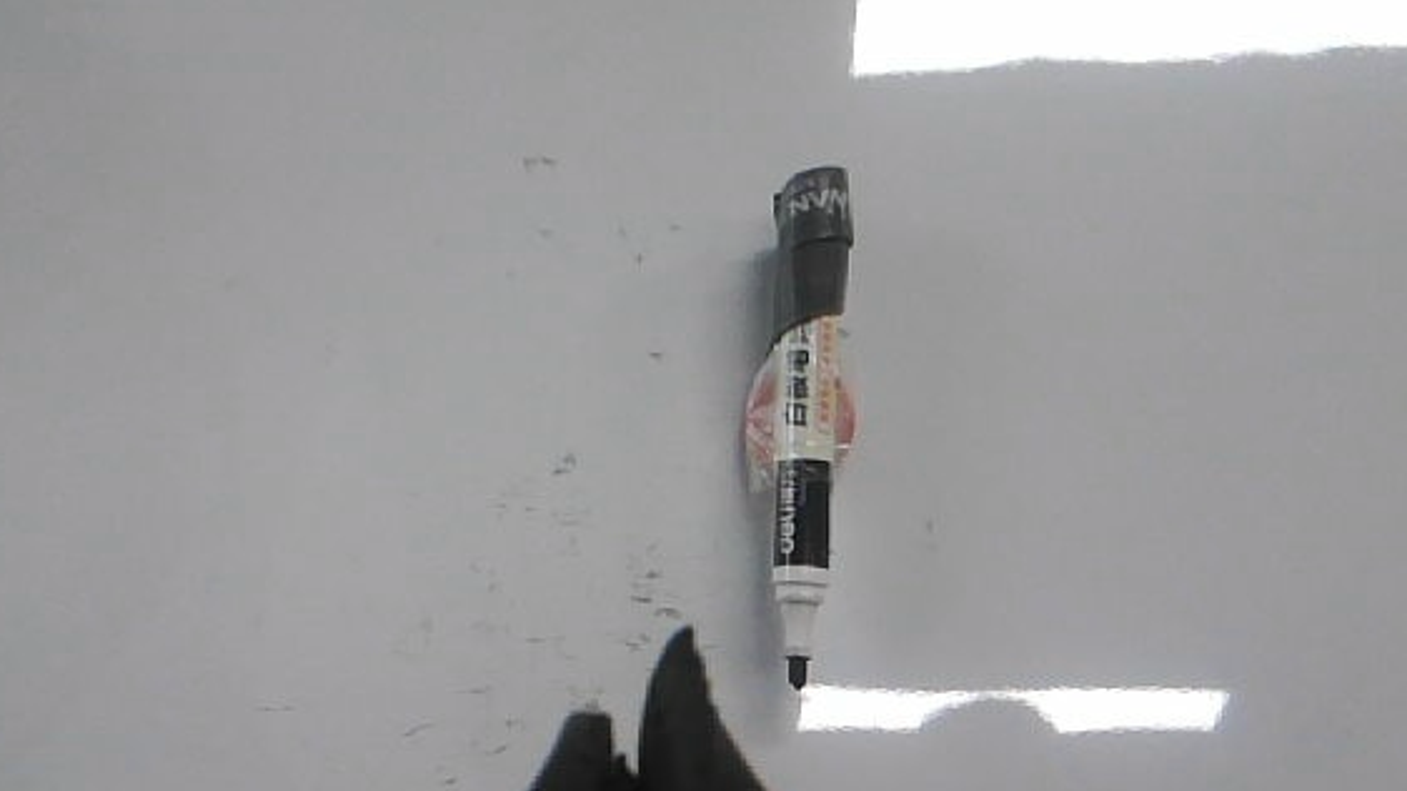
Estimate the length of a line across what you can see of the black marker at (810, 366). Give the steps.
Physical span ≈ 13.8 cm
Edges: (805, 682), (814, 169)
Span in pixels = √((814 − 805)² + (682 − 169)²) = 513 px
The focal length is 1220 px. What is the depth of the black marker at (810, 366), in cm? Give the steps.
Distance from the camera = focal length × physical span / span in pixels = 1220 × 13.8 / 513 = 32.8 cm
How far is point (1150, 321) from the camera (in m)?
0.351
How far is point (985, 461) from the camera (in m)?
0.346
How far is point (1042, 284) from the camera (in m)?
0.356
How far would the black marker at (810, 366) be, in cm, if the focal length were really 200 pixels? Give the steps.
Distance from the camera = focal length × physical span / span in pixels = 200 × 13.8 / 513 = 5.4 cm
